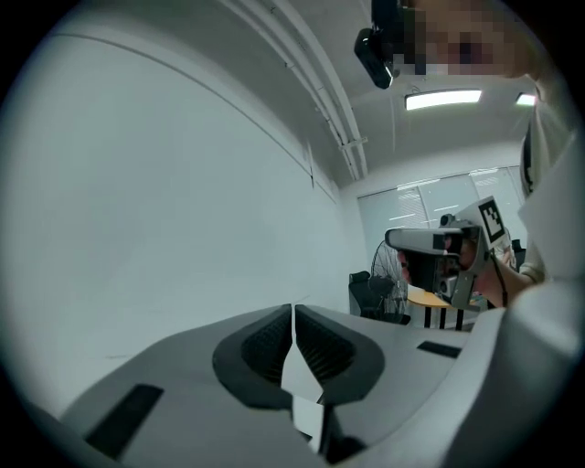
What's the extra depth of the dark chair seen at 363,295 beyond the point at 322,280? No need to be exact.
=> The dark chair seen at 363,295 is farther from the camera than the point at 322,280 by 0.6 meters.
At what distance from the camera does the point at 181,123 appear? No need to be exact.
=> Relative to the camera, the point at 181,123 sits at a depth of 0.3 meters.
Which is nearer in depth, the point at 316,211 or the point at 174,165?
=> Between the point at 316,211 and the point at 174,165, the one closer to the camera is the point at 174,165.
